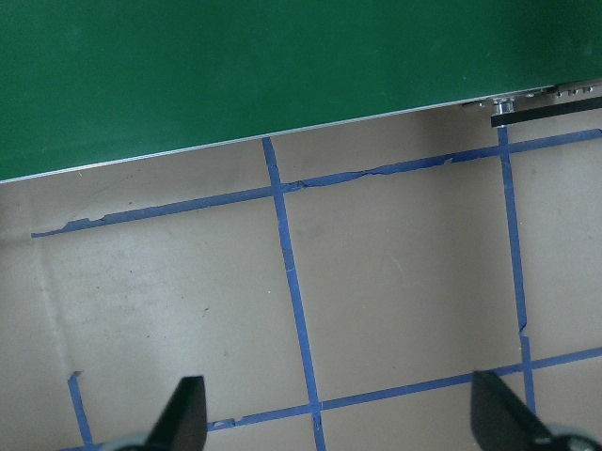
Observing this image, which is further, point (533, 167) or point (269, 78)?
point (533, 167)

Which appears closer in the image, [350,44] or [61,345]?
[350,44]

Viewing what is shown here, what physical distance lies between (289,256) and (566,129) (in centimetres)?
32.0

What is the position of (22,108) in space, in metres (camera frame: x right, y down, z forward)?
(-0.229, -0.095, 0.352)

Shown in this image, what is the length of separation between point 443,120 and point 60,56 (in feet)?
1.161

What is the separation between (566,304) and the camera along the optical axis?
48.0 centimetres

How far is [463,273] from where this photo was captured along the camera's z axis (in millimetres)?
469

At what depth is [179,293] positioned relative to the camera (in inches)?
17.93

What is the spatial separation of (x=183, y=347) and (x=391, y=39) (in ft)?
1.191

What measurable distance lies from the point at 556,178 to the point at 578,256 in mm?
91

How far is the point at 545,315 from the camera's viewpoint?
480 mm

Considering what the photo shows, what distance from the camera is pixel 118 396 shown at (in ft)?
1.532

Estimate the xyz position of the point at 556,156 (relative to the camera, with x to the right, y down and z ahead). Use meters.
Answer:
(0.265, -0.072, 0.458)

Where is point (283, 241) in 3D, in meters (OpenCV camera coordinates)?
(-0.022, 0.017, 0.454)

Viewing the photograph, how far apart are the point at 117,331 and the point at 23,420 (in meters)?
0.145

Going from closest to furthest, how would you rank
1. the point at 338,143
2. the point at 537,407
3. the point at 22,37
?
the point at 22,37 < the point at 338,143 < the point at 537,407

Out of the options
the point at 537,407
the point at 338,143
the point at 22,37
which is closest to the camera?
the point at 22,37

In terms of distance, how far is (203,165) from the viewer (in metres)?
0.440

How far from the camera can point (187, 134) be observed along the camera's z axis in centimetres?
36.2

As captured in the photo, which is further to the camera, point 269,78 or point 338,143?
point 338,143

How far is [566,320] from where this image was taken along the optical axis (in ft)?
1.582

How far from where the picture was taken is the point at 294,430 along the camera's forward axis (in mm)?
482

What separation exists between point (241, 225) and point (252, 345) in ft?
0.426
